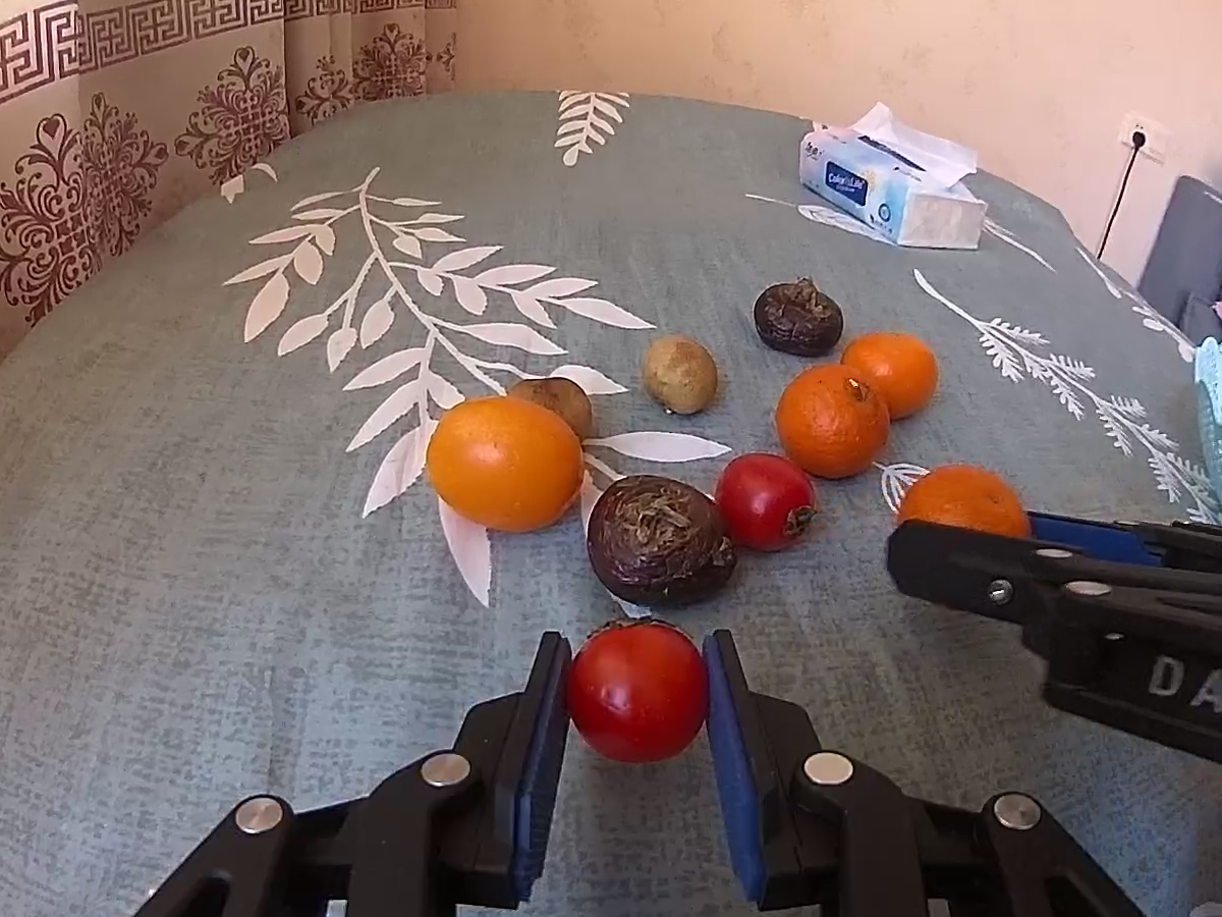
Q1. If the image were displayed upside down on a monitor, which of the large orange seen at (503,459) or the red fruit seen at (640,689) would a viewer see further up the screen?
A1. the red fruit

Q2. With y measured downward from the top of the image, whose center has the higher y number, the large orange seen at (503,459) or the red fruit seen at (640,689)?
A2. the red fruit

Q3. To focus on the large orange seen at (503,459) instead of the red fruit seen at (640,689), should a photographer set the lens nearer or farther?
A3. farther

